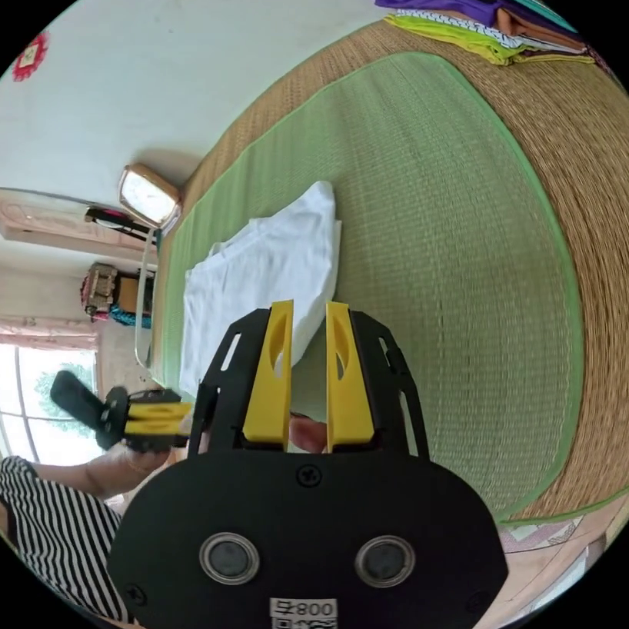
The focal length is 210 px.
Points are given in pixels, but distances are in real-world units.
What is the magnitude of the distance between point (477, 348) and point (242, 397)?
0.662 ft

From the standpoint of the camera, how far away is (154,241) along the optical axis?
1153 mm

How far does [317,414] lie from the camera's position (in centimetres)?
26.7

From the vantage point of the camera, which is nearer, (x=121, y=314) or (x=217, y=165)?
(x=217, y=165)

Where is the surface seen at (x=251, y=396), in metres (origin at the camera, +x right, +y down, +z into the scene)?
(-0.022, 0.029, 0.070)

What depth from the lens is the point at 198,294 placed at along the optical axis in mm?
569

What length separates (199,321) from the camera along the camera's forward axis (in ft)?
1.792

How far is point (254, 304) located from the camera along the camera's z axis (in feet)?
1.253

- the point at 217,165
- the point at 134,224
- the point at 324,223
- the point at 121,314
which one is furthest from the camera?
the point at 121,314

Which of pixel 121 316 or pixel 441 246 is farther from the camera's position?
pixel 121 316

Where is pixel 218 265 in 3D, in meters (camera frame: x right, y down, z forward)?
(-0.242, -0.123, 0.497)

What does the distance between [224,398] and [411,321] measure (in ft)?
0.641

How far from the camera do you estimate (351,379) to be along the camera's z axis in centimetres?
7.7

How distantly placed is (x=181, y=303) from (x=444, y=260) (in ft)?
2.600

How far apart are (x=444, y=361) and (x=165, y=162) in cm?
125.8

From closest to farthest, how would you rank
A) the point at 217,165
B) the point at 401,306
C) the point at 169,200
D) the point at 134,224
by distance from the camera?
1. the point at 401,306
2. the point at 217,165
3. the point at 169,200
4. the point at 134,224

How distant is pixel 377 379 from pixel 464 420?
0.547 ft

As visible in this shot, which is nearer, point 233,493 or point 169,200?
point 233,493

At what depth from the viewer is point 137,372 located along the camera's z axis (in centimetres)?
247.7

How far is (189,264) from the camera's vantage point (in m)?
0.671

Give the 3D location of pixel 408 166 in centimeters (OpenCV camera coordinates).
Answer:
(12.0, -18.5, 21.5)

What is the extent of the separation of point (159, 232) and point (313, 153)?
1.274 metres

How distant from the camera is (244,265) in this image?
41.6 centimetres
